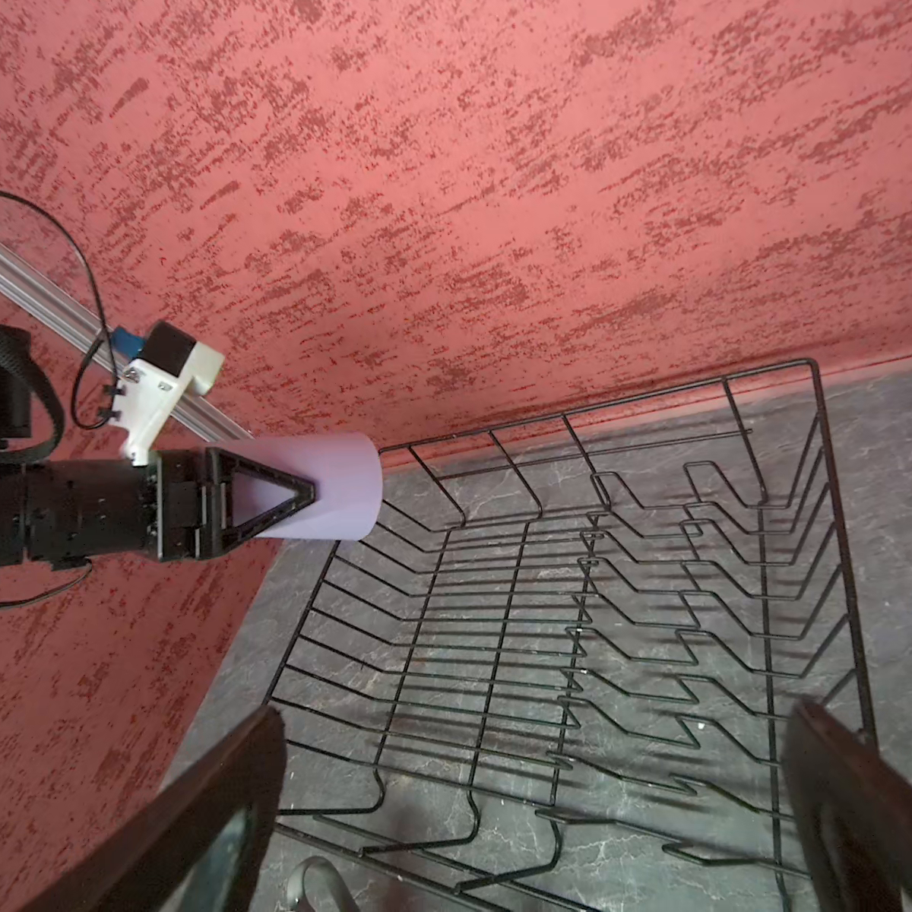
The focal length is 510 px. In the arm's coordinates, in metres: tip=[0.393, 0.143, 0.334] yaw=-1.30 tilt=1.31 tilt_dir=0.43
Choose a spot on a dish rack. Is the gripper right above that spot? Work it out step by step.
Dish rack: pixel (558, 650)
Where the gripper would land: below the picture
Gap right in the picture ≈ -0.147 m
Gap up in the picture ≈ 0.179 m
Picture right, in the arm's axes = (cos(yaw), sin(yaw)) = (cos(-1.30), sin(-1.30)) = (0.267, -0.964)
Picture up, in the arm's axes = (-sin(yaw), cos(yaw)) = (0.964, 0.267)
Move = gap right × picture right + gap up × picture up = -0.147 × (0.267, -0.964) + 0.179 × (0.964, 0.267) = (0.133, 0.190) m
Goal = tip + move = (0.393, 0.143) + (0.133, 0.190) = (0.526, 0.333) m
Distance to move = √(0.133² + 0.190²) = 0.232 m
Lined up (within 0.02 m)? 0.232 ≥ 0.02, so no
